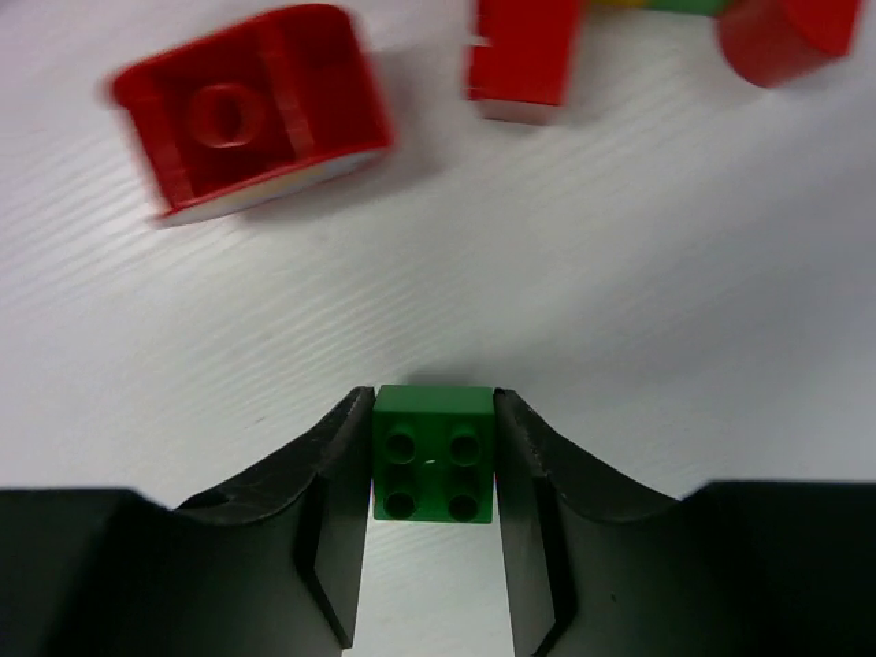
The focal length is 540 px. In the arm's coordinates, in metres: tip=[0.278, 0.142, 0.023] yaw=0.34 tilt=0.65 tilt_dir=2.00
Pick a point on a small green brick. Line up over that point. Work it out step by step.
Small green brick: at (434, 472)
Going straight down, the gripper lands at: (433, 401)
Offset right in the image ≈ 0.001 m
Offset up in the image ≈ -0.014 m
Image right, in the arm's axes = (cos(yaw), sin(yaw)) = (cos(0.34), sin(0.34)) = (0.943, 0.333)
Image up, in the arm's axes = (-sin(yaw), cos(yaw)) = (-0.333, 0.943)
Move = offset right × image right + offset up × image up = 0.001 × (0.943, 0.333) + (-0.014) × (-0.333, 0.943) = (0.006, -0.013) m
Goal = tip + move = (0.278, 0.142) + (0.006, -0.013) = (0.284, 0.129) m
Distance to move = √(0.006² + (-0.013)²) = 0.014 m
Lined up before the move (within 0.02 m)? 0.014 < 0.02, so yes
